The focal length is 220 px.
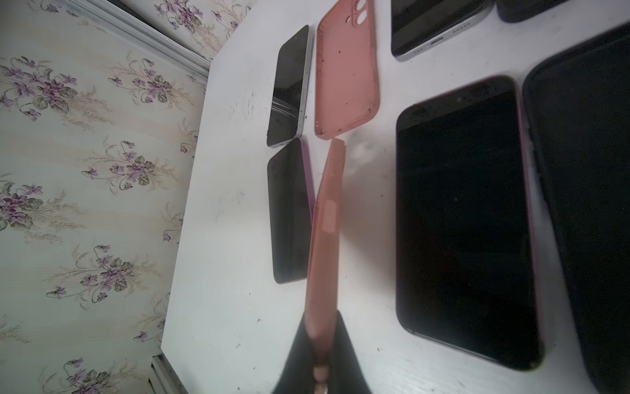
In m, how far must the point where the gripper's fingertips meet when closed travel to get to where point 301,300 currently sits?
0.137

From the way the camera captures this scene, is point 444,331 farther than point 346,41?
No

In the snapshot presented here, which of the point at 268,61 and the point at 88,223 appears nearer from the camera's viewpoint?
the point at 268,61

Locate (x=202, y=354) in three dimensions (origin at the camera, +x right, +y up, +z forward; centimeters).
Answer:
(-18.3, -23.5, 34.7)

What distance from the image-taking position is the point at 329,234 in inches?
3.64

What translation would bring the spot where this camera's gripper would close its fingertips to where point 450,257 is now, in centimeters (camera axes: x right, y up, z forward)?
(7.9, 1.5, 3.8)

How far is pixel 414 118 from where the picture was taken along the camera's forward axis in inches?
6.38

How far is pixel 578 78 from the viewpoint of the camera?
11.1 cm

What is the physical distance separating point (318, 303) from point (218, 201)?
391 mm

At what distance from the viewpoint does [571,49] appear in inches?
4.54

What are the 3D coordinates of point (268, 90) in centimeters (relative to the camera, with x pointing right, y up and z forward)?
(-8.2, 15.7, 35.7)

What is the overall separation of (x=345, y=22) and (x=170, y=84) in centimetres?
59.3

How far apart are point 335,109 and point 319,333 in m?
0.208

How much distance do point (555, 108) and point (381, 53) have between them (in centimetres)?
13.9

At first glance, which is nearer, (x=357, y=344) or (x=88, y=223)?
(x=357, y=344)

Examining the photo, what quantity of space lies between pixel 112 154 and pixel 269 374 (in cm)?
58.7

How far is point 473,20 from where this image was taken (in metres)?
0.151

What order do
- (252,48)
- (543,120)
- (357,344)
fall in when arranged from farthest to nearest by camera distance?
(252,48) → (357,344) → (543,120)

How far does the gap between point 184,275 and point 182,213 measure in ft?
0.649

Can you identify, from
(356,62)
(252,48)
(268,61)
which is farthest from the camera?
(252,48)

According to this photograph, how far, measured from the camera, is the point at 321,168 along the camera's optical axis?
0.237 meters

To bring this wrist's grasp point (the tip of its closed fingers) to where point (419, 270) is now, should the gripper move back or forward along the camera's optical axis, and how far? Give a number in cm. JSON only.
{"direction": "forward", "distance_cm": 4.8}

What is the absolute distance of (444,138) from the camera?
14.6cm

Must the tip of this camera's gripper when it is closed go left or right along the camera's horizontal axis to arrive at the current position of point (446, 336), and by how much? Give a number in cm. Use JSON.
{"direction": "right", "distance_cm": 7.4}

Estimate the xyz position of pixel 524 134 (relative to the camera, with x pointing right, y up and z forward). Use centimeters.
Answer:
(11.0, 3.0, 11.8)

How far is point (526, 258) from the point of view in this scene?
0.358ft

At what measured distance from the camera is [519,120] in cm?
12.0
